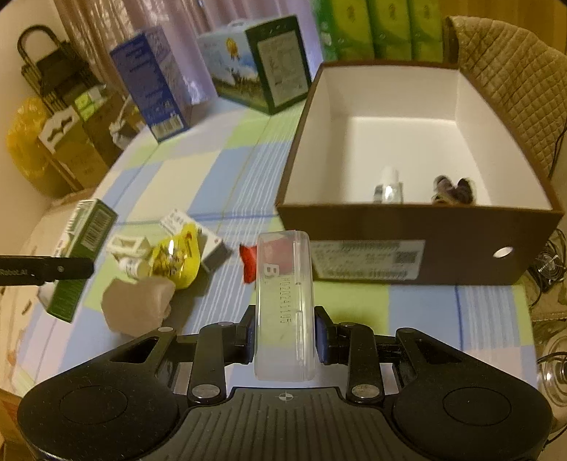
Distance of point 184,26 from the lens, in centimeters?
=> 115.0 cm
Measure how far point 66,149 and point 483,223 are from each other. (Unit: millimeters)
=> 1509 mm
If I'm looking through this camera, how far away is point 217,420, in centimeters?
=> 4.6 cm
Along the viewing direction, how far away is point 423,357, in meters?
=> 0.066 m
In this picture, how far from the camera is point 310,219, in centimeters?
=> 20.8 cm
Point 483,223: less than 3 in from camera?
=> no
